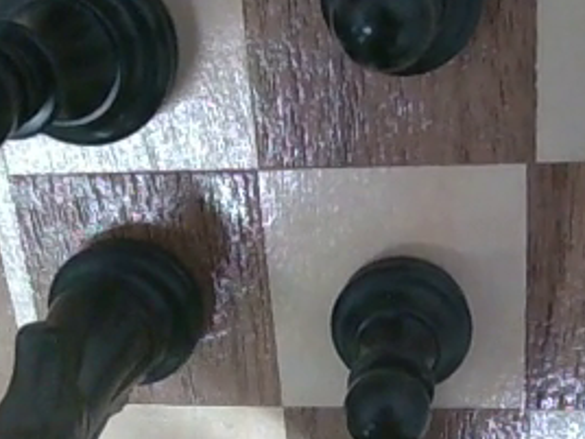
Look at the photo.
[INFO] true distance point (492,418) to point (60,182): 0.06 metres
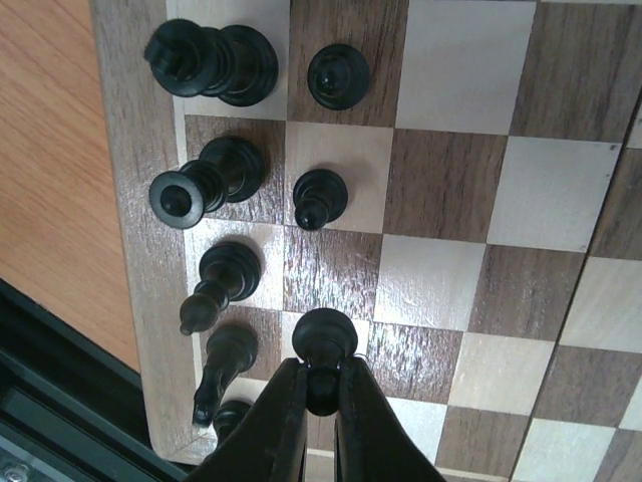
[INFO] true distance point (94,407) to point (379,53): 0.21 metres
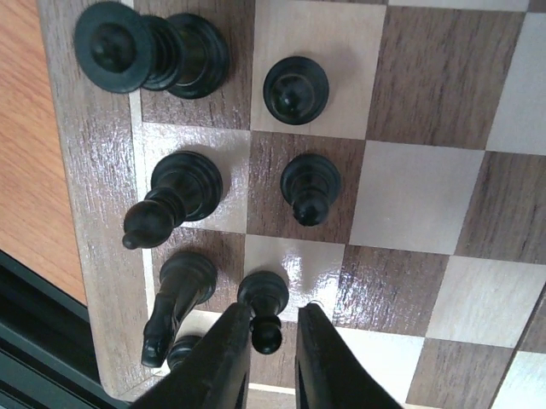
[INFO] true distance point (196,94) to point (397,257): 0.07 metres
